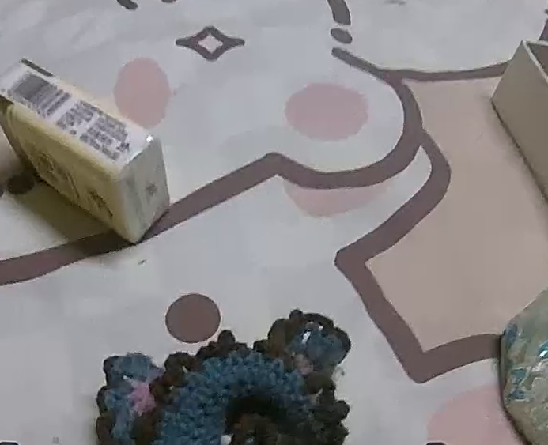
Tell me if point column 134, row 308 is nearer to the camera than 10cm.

No

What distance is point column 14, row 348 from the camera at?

About 20.7cm from the camera.

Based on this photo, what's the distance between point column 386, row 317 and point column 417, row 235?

Estimated: 5.0cm.

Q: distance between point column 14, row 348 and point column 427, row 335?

Roughly 16.8cm in a straight line.

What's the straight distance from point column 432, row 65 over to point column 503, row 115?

5.4cm

